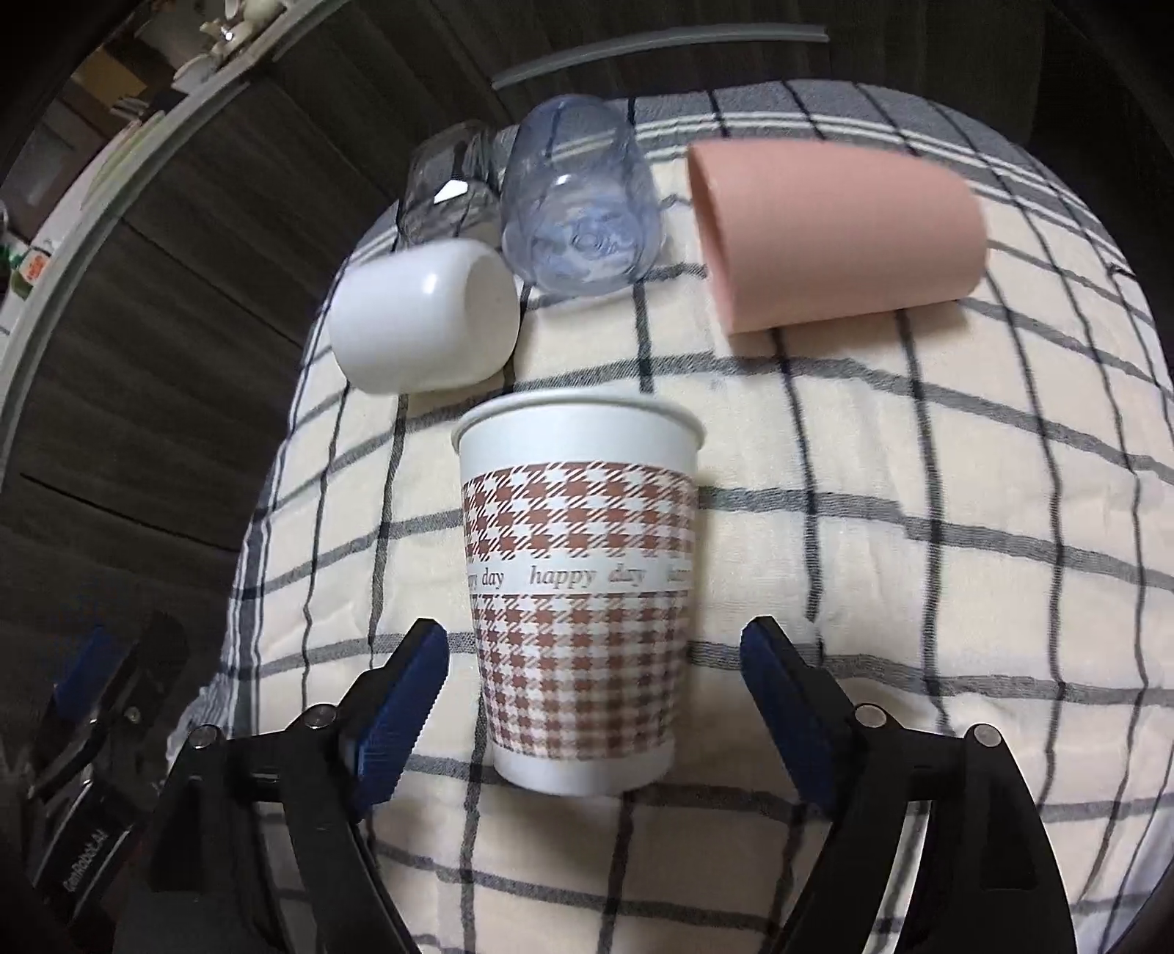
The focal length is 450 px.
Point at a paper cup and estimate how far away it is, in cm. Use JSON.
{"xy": [580, 588], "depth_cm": 9.9}
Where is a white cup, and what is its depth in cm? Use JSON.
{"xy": [426, 323], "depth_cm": 15.0}
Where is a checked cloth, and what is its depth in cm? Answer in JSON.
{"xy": [918, 558], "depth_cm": 11.9}
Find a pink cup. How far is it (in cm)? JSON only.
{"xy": [837, 243], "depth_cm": 10.5}
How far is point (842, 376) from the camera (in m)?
0.144
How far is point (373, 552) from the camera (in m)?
0.191
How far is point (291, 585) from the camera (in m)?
0.208
